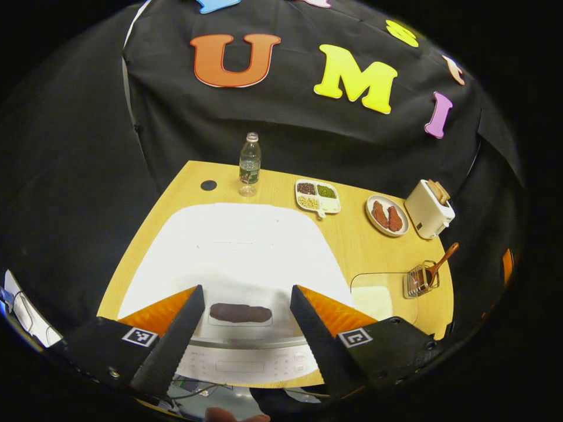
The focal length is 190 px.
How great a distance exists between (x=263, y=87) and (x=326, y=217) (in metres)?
0.542

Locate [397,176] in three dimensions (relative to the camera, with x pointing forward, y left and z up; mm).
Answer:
(759, -565, 187)

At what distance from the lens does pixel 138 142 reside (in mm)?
574

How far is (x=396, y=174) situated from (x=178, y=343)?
95.7 cm

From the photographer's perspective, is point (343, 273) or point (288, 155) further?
point (288, 155)

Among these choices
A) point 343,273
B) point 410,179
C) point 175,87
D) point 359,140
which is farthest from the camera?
point 410,179

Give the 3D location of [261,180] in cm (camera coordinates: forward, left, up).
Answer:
(59.7, 6.2, 11.3)

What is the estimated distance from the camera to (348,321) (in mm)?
91

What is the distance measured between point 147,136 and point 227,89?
40.4cm

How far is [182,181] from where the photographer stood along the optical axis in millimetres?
520

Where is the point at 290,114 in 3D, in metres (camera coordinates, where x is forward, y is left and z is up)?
(0.595, -0.045, 0.394)

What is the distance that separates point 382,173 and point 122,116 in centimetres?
113.5

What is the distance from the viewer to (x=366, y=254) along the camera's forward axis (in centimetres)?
46.2

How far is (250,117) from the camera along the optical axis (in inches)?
23.32

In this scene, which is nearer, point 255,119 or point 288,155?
point 255,119

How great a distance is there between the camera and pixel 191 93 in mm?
495

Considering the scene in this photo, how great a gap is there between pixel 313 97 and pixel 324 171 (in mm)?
354

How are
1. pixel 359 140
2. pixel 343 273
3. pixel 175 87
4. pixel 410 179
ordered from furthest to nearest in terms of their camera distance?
pixel 410 179 → pixel 359 140 → pixel 175 87 → pixel 343 273

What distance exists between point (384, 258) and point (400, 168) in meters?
0.530

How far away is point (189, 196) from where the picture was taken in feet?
1.594

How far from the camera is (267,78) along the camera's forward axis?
0.494 metres

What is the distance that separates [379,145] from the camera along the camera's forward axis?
671 millimetres

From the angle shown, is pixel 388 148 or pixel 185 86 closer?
pixel 185 86
